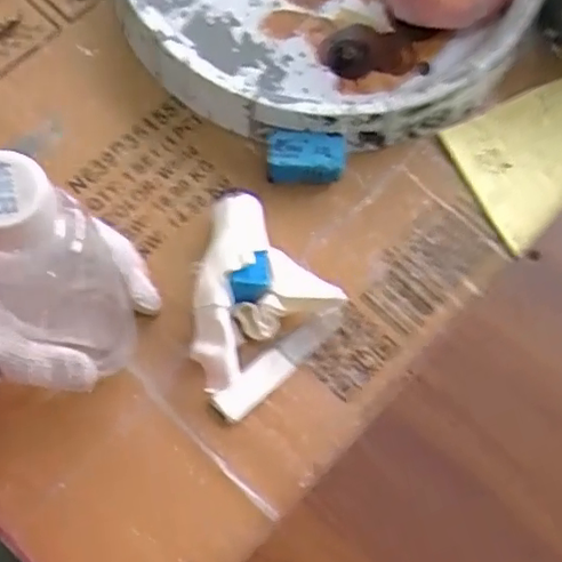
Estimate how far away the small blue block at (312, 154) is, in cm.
45.0
